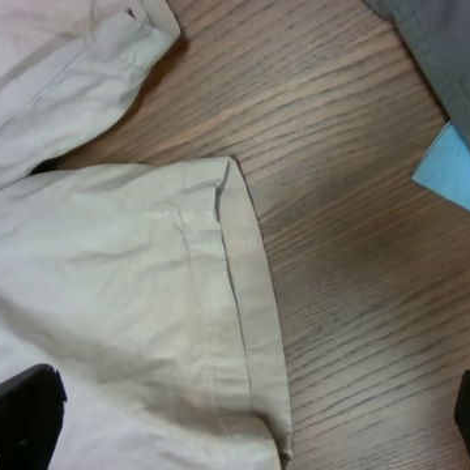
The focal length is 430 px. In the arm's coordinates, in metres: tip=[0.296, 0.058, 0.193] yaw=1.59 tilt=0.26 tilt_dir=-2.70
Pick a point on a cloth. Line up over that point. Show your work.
Cloth: pixel (88, 269)
Where the gripper would land: (293, 229)
Gap right in the picture ≈ -0.156 m
Gap up in the picture ≈ -0.037 m
Picture right, in the arm's axes = (cos(yaw), sin(yaw)) = (cos(1.59), sin(1.59)) = (-0.019, 1.000)
Picture up, in the arm's axes = (-sin(yaw), cos(yaw)) = (-1.000, -0.019)
Move = gap right · picture right + gap up · picture up = -0.156 · (-0.019, 1.000) + (-0.037) · (-1.000, -0.019) = (0.040, -0.155) m
Goal = tip + move = (0.296, 0.058) + (0.040, -0.155) = (0.336, -0.097) m
Length of the move = √(0.040² + (-0.155)²) = 0.160 m
Lined up before the move (within 0.02 m)? 0.160 ≥ 0.02, so no
